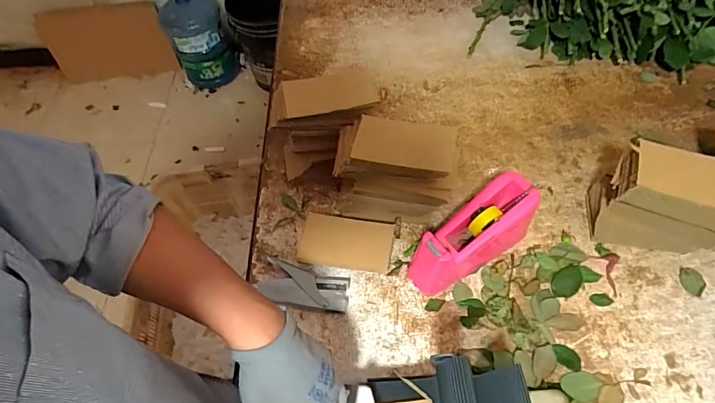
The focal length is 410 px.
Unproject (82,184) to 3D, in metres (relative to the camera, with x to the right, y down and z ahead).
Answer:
(-0.231, -0.014, 0.342)

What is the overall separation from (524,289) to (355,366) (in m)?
0.274

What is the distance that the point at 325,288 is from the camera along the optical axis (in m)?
0.612

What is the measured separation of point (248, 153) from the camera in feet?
5.859

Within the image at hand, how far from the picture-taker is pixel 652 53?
0.805m

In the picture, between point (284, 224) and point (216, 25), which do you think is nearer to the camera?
point (284, 224)

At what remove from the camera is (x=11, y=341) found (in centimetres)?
19.9

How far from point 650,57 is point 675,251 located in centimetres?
41.8

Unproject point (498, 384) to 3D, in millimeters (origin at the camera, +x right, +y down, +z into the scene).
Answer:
(159, 205, 458)

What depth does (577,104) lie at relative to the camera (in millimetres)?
792

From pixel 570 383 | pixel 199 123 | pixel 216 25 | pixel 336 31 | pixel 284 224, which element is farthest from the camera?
pixel 199 123

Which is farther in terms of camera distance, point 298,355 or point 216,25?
point 216,25

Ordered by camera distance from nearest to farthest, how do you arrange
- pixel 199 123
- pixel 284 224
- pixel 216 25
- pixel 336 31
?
pixel 284 224, pixel 336 31, pixel 216 25, pixel 199 123

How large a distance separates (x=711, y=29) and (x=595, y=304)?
1.941 ft

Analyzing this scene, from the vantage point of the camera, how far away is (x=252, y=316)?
362 millimetres

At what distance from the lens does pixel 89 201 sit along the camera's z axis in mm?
343

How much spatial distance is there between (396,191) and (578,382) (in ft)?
1.158

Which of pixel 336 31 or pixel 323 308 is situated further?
pixel 336 31

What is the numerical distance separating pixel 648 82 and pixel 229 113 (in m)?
1.570

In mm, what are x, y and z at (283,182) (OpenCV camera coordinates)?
(-131, -34, 723)

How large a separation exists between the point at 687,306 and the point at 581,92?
42.7cm

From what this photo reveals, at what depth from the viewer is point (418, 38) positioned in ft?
2.961

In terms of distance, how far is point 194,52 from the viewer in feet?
5.649
